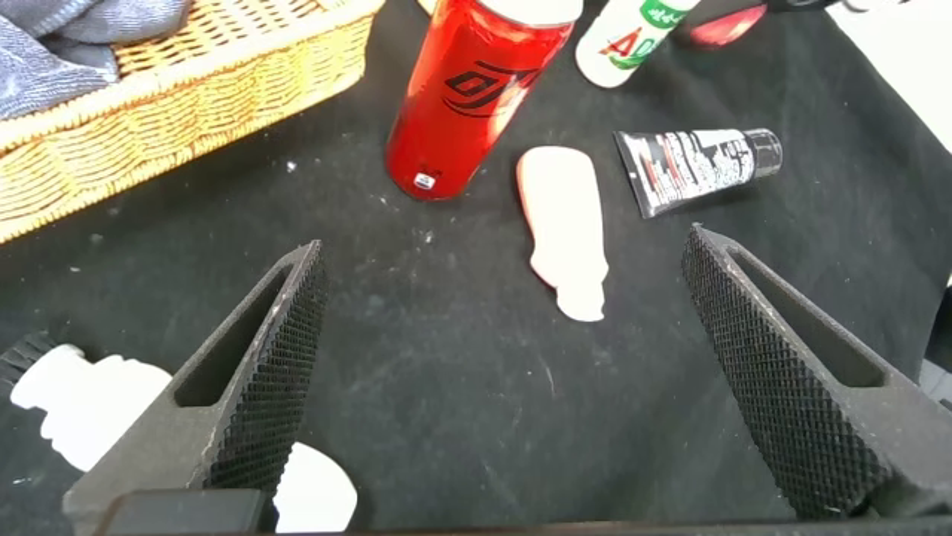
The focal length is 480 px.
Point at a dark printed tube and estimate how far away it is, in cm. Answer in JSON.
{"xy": [686, 164], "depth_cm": 37.4}
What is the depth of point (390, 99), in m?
0.318
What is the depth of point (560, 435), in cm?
27.7
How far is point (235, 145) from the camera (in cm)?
27.0
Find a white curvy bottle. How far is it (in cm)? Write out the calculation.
Pixel: (557, 170)
Opposite edges: (552, 147), (577, 319)
Span in the image = sqrt((577 - 552)**2 + (319 - 147)**2) = 174 px
True span ~ 11.6 cm
Distance = focal length * true span / span in the image = 480 * 11.6 / 174 = 32.0 cm
